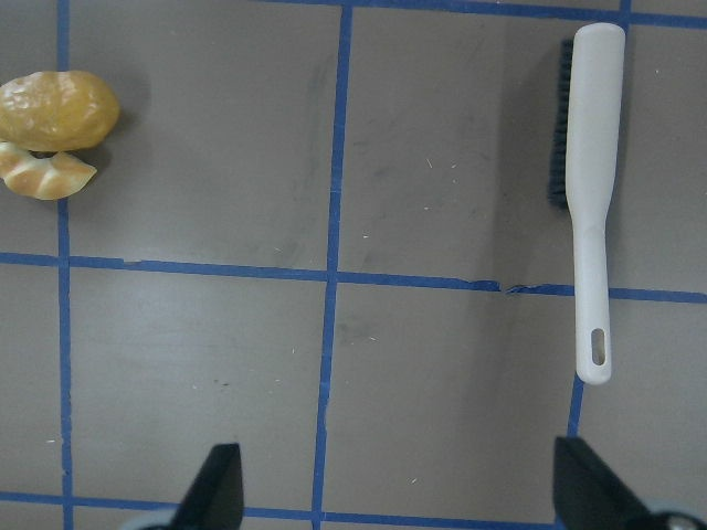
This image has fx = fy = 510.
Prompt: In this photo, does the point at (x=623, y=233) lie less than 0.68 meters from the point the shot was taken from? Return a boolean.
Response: true

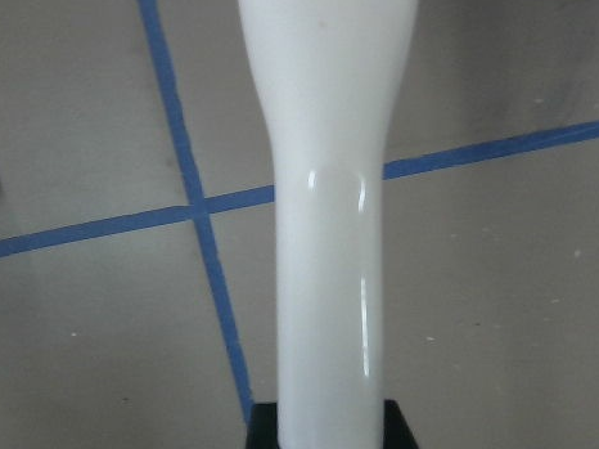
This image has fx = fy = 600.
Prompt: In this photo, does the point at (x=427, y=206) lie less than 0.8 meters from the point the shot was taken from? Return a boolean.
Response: true

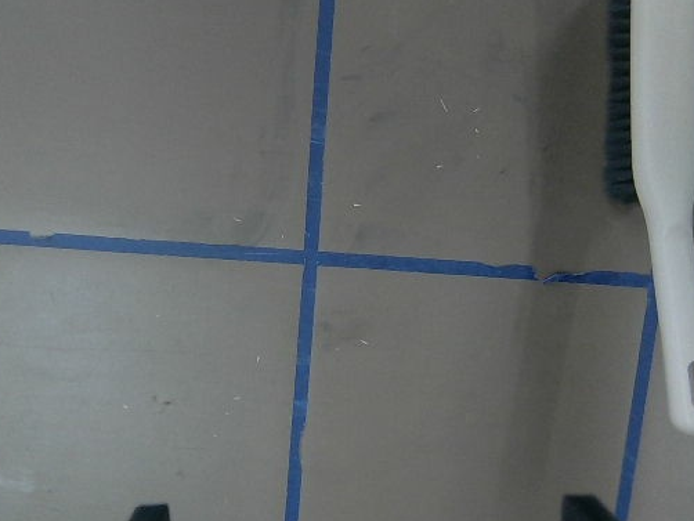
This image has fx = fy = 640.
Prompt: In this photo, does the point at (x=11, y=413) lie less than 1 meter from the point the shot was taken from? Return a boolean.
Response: true

